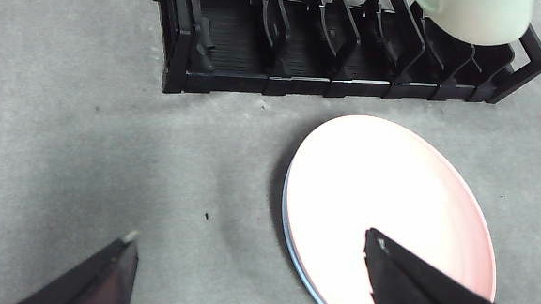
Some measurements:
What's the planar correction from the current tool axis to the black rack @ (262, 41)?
0.9 cm to the right / 1.7 cm up
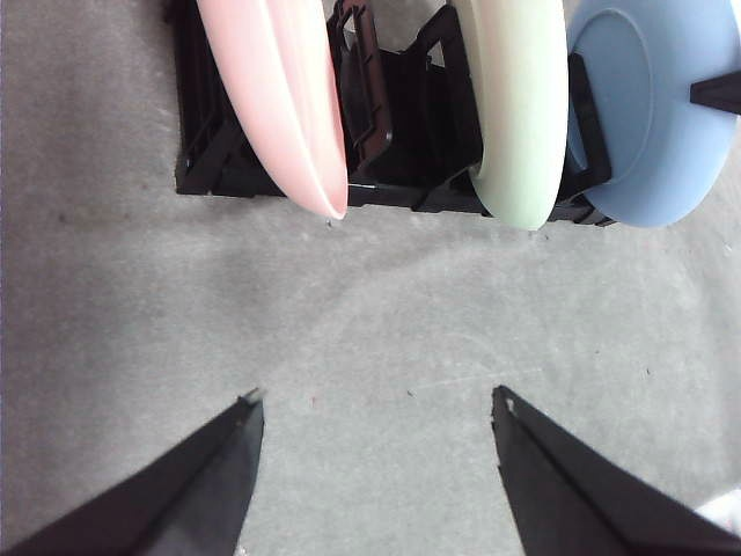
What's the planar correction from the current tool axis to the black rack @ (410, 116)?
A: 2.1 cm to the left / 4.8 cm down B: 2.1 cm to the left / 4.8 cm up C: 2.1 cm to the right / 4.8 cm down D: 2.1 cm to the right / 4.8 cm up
D
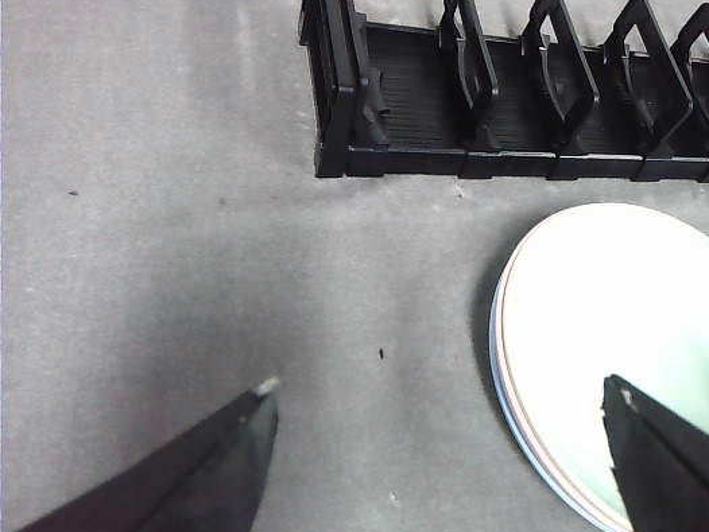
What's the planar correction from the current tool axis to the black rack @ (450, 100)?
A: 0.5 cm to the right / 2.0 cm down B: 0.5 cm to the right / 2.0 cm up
B
